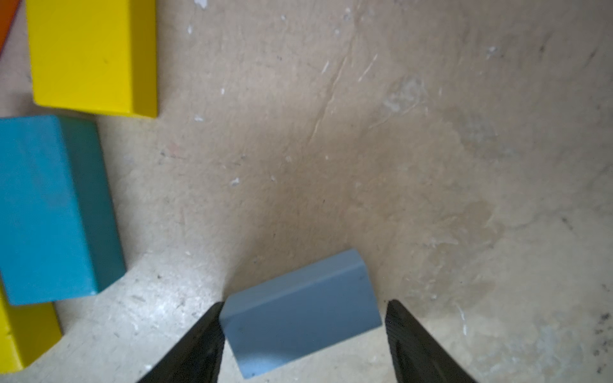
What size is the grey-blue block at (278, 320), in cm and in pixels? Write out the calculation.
Real size ≈ 6.0 cm
Opposite edges: (228, 341), (371, 284)
Size in pixels = √((371 - 228)² + (341 - 284)²) = 154 px
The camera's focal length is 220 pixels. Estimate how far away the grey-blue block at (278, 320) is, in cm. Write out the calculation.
Distance from the camera = focal length × real size / size in pixels = 220 × 6.0 / 154 = 8.6 cm
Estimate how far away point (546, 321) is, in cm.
11.4
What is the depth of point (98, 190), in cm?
8.0
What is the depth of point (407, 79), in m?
0.091
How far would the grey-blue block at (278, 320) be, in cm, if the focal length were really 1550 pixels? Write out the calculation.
Distance from the camera = focal length × real size / size in pixels = 1550 × 6.0 / 154 = 60.4 cm
